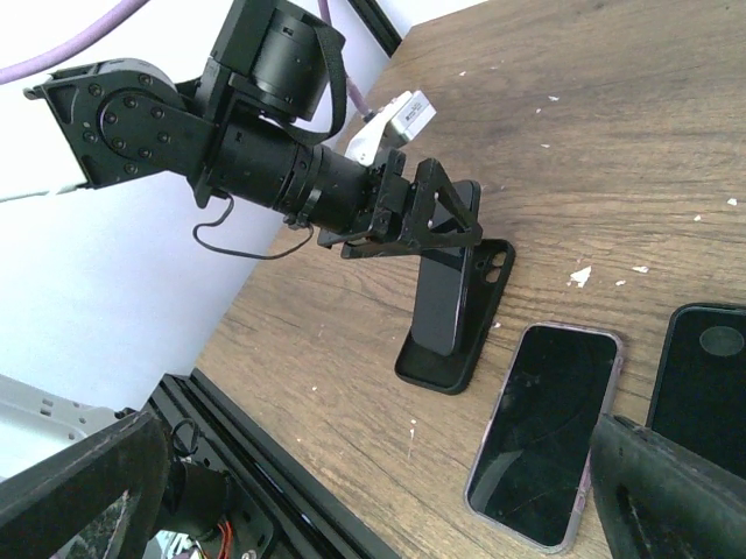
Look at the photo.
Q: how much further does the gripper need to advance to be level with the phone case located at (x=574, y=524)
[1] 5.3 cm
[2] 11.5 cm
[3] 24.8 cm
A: [2]
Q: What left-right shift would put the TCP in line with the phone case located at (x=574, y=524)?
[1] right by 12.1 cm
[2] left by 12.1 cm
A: [1]
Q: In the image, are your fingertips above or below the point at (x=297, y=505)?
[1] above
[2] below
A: [1]
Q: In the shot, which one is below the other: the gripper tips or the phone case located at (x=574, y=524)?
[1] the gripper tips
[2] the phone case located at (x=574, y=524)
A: [2]
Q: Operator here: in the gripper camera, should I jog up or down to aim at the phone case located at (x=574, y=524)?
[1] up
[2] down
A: [2]
